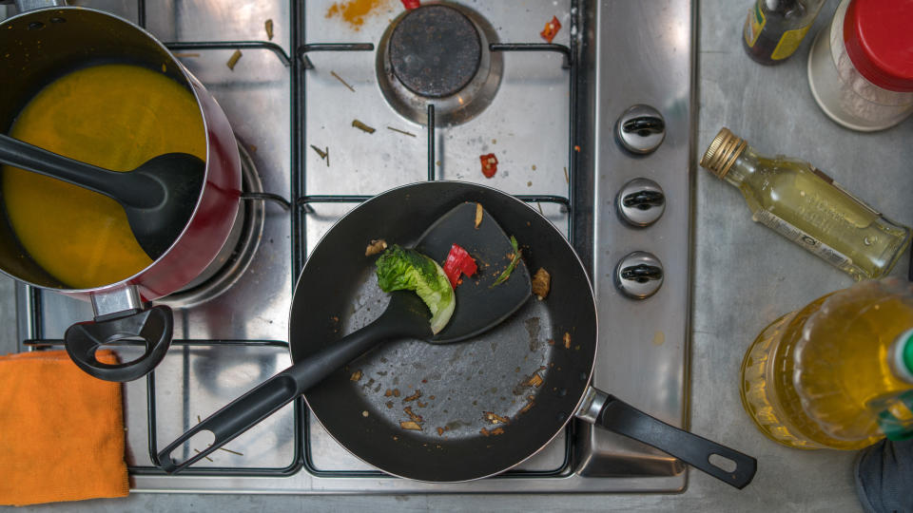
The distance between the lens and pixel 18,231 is 56.7 cm.
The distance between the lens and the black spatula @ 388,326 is 58.5 cm.
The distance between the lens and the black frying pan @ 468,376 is 61.9 cm.
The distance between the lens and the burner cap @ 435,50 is 58.2 cm.
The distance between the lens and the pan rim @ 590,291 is 56.6 cm.
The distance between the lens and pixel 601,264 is 59.2 cm.
